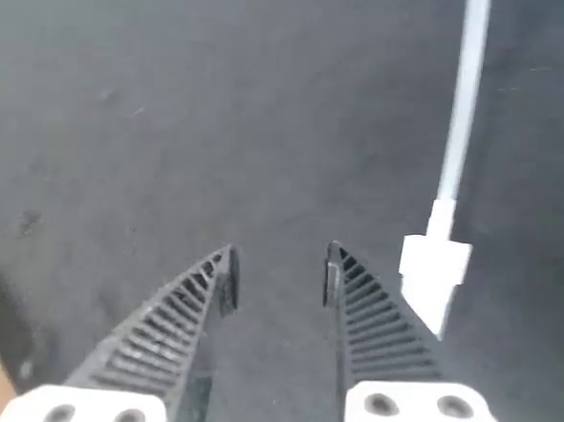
Query: distance from the point at (272, 133) to the point at (53, 264)? Measure in cm.
Result: 17.2
Query: camera to the point at (59, 1) distance pls
Measure in cm.
Result: 33.0
Query: Depth reading at the point at (53, 264)? Measure in cm.
Result: 28.9
Query: How far does the camera sit from the point at (272, 133)? Measure in cm.
Result: 25.0
Query: Range to the point at (258, 158)? Measure in cm.
Result: 25.1
Query: What depth does the camera see the point at (302, 91) at? Measure in cm.
Result: 24.7
Query: Estimate depth: the point at (297, 260). Measure in cm.
Result: 23.4
